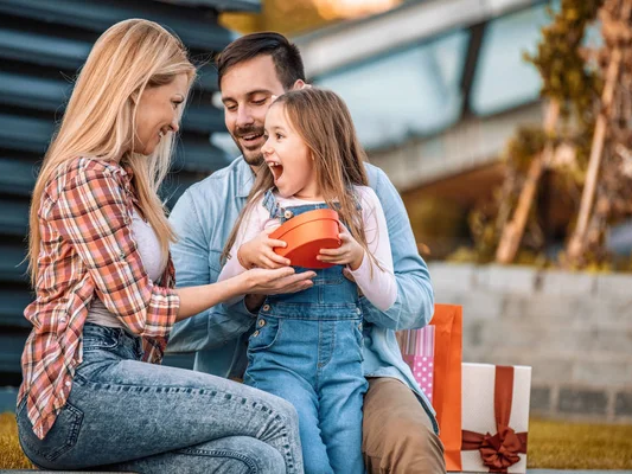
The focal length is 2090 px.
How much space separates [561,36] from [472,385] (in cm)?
861

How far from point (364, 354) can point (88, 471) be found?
4.56ft

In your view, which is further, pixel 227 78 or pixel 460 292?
pixel 460 292

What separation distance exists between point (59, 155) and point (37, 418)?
746 mm

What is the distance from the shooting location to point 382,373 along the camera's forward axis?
20.5 feet

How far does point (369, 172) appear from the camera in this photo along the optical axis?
22.1 ft

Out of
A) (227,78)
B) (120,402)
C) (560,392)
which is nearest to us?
(120,402)

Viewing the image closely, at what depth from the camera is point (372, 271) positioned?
227 inches

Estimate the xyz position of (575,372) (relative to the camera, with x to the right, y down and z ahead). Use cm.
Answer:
(172, 90, 1387)

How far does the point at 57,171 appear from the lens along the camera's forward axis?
521 centimetres

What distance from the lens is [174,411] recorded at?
4.95m

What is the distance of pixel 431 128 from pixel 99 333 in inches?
898

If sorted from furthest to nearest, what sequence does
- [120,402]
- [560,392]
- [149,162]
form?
[560,392]
[149,162]
[120,402]

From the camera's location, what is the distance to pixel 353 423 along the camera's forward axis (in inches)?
229

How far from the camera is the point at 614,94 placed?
50.6ft

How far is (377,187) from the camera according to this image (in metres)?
6.70

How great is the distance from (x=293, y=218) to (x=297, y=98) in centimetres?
75

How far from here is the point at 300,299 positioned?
5958 mm

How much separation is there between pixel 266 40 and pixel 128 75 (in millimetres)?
2300

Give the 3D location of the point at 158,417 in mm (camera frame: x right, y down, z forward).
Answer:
(-374, 429, 4947)

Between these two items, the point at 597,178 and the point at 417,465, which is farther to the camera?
the point at 597,178

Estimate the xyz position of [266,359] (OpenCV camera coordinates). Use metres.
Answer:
(-0.14, 0.35, 5.92)

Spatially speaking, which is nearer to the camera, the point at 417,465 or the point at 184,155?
the point at 417,465
